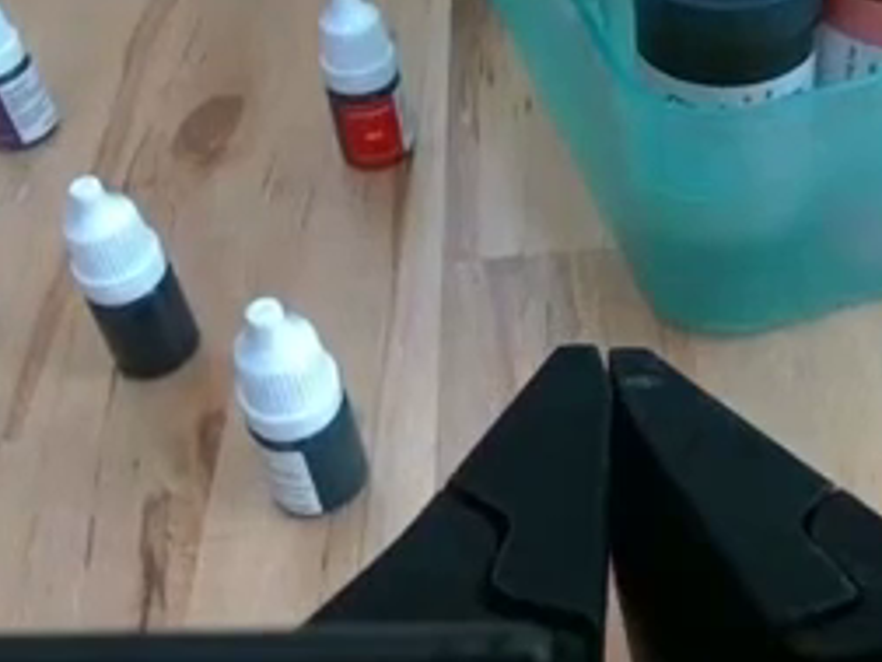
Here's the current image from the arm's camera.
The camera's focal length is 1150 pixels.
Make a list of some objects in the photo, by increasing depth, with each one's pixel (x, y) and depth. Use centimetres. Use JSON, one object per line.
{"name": "black paint bottle", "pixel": [295, 408], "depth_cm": 19.9}
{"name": "black paint bottle", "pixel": [117, 260], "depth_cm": 22.6}

